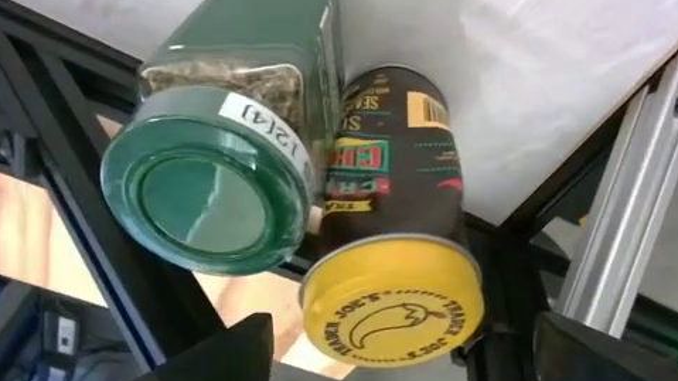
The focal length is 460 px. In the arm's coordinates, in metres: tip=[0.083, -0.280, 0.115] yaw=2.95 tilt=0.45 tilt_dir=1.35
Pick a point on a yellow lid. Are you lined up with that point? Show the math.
Yellow lid: at (392, 295)
Spot straight below the gripper: (404, 305)
Error right in the image ≈ -0.003 m
Error up in the image ≈ 0.004 m
Image right, in the arm's axes = (cos(yaw), sin(yaw)) = (cos(2.95), sin(2.95)) = (-0.982, 0.190)
Image up, in the arm's axes = (-sin(yaw), cos(yaw)) = (-0.190, -0.982)
Move = error right × image right + error up × image up = -0.003 × (-0.982, 0.190) + 0.004 × (-0.190, -0.982) = (0.002, -0.004) m
New position = tip + move = (0.083, -0.280) + (0.002, -0.004) = (0.085, -0.284) m
Length of the move = √(0.002² + (-0.004)²) = 0.004 m
Lined up (within 0.02 m)? 0.004 < 0.02, so yes
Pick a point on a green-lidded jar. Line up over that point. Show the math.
Green-lidded jar: at (215, 160)
Spot straight below the gripper: (404, 305)
Error right in the image ≈ -0.042 m
Error up in the image ≈ 0.036 m
Image right, in the arm's axes = (cos(yaw), sin(yaw)) = (cos(2.95), sin(2.95)) = (-0.982, 0.190)
Image up, in the arm's axes = (-sin(yaw), cos(yaw)) = (-0.190, -0.982)
Move = error right × image right + error up × image up = -0.042 × (-0.982, 0.190) + 0.036 × (-0.190, -0.982) = (0.034, -0.043) m
New position = tip + move = (0.083, -0.280) + (0.034, -0.043) = (0.117, -0.323) m
Length of the move = √(0.034² + (-0.043)²) = 0.055 m
Lined up before moving (within 0.02 m)? 0.055 ≥ 0.02, so no
